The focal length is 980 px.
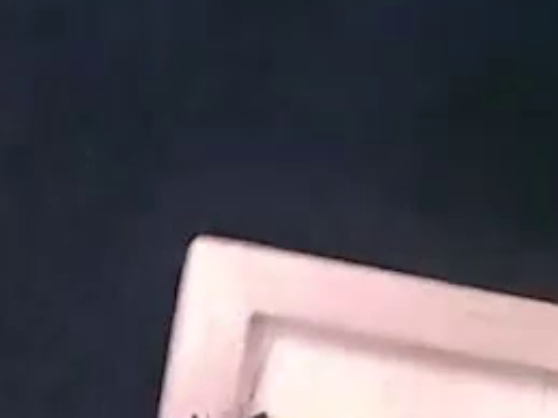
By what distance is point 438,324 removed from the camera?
0.524 ft

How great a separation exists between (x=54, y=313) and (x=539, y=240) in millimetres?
81

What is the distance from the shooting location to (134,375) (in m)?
0.15

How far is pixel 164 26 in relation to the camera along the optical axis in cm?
16.2

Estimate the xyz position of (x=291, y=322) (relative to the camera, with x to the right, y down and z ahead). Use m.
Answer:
(0.002, 0.018, 0.155)

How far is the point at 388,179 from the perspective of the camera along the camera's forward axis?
16.4 cm

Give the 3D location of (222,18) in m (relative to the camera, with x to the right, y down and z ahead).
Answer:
(-0.009, -0.031, 0.163)

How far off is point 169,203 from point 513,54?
0.06 meters

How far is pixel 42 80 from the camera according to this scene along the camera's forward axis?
0.16 meters

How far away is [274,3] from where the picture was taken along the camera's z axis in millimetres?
165

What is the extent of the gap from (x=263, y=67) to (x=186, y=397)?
55mm

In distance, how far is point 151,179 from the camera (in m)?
0.16

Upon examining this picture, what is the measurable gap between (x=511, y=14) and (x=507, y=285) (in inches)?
1.82

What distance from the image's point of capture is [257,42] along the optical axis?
6.43 inches

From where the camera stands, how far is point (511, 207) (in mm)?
167

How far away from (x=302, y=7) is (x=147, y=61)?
0.089 feet

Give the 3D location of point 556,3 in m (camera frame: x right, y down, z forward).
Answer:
(0.047, -0.035, 0.174)

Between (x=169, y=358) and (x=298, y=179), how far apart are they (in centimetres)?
3.6
